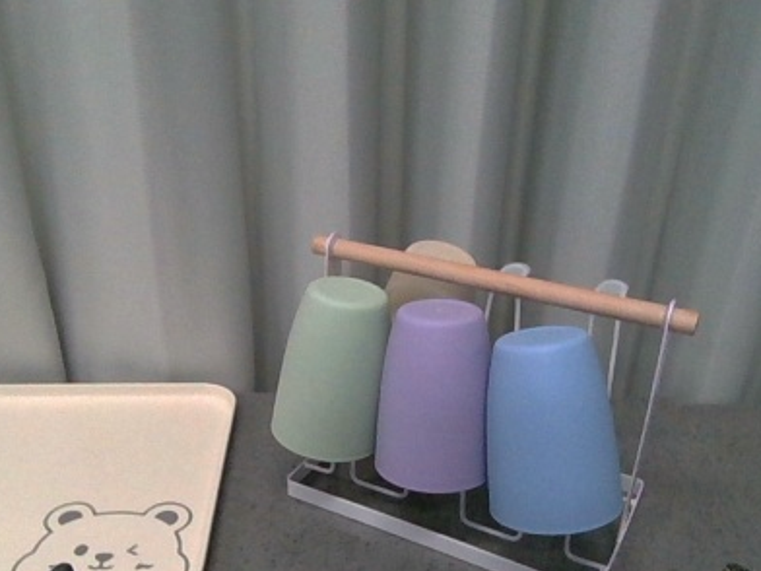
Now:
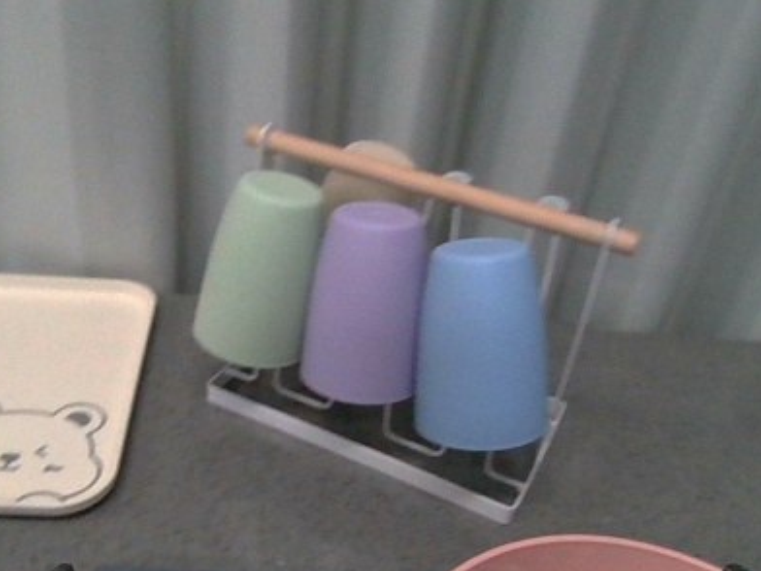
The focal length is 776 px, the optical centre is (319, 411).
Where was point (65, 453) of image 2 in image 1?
[155, 551]
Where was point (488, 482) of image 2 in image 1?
[569, 565]
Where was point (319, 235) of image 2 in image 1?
[385, 334]
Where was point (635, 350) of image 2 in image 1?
[716, 423]
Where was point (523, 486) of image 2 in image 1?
[604, 568]
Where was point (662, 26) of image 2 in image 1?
[711, 108]
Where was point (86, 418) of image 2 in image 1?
[174, 516]
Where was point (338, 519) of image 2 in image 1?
out of view
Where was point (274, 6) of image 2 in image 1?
[334, 126]
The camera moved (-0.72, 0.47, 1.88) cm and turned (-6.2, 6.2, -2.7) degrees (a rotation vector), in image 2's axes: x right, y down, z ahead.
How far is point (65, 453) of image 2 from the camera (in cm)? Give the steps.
In image 1: (155, 551)
Lens distortion: small
Corrected for the turn = (155, 551) rotated by (6.2, -6.2, 2.7) degrees = (63, 458)
Parallax in y = 458 − 453 = 5 px, too small to triangulate
Depth by eye ≈ 49.8 cm
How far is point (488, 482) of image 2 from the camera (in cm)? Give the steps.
In image 1: (569, 565)
Lens distortion: small
Corrected for the turn = (569, 565) rotated by (6.2, -6.2, 2.7) degrees = (471, 485)
Parallax in x = 471 − 488 = -17 px
Pixels from centre = 471 − 319 = 152 px
Depth = (focal length × move right − pixels from centre × move ahead) / parallax = (776 × (-0.72) − 152 × 1.88) / (-17) = (-558.72 − 285.76) / (-17) = -844.48 / (-17) = 49.7 cm
